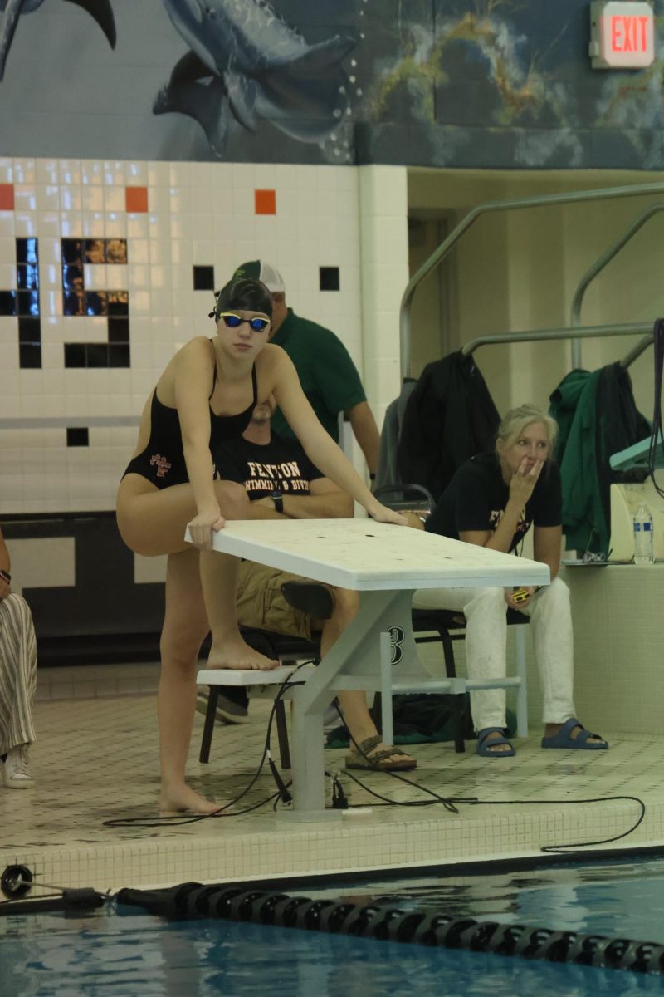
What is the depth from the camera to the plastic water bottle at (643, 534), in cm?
1332.0
